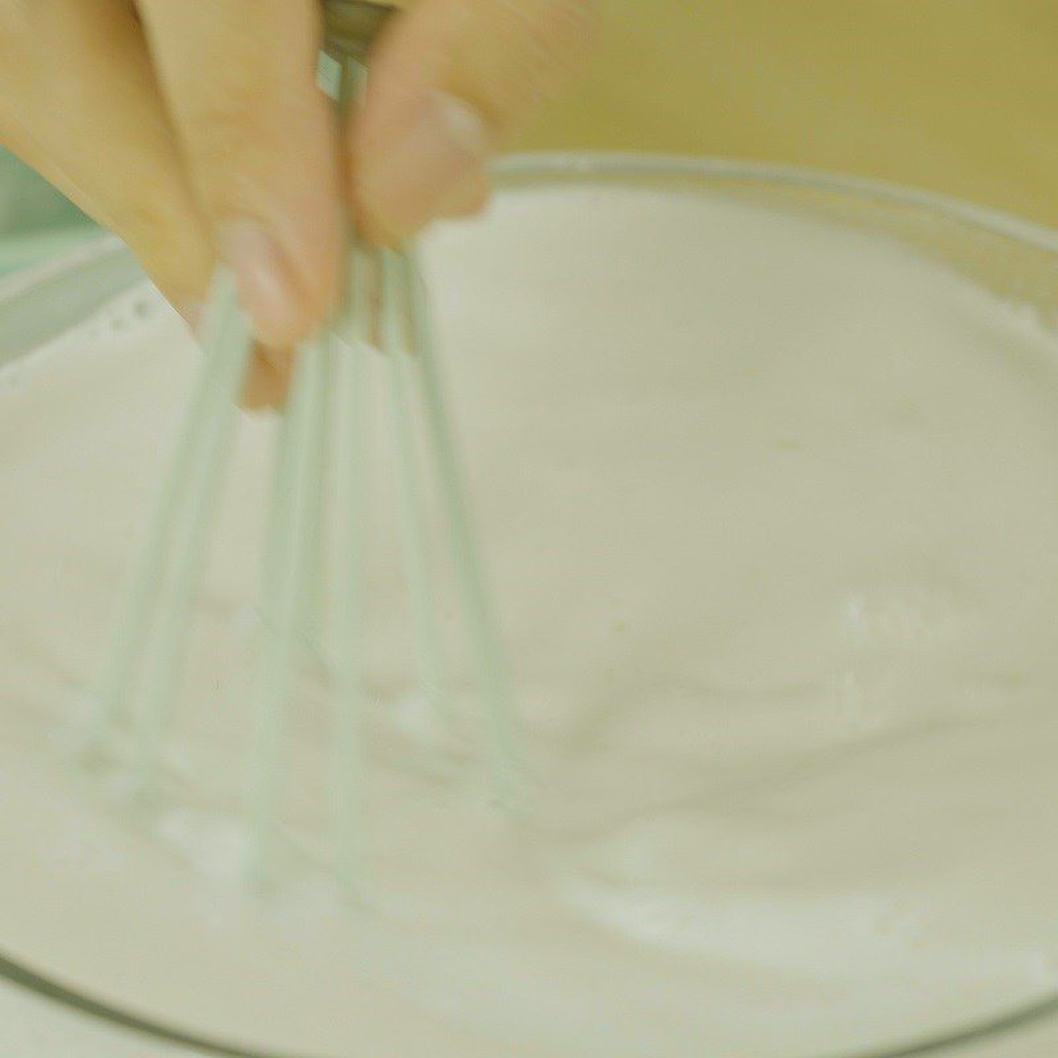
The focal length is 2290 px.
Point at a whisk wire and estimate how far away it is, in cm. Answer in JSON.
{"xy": [463, 546], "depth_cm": 32.8}
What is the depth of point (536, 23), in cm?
29.1
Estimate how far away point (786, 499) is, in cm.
42.3
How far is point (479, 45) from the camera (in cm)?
29.0
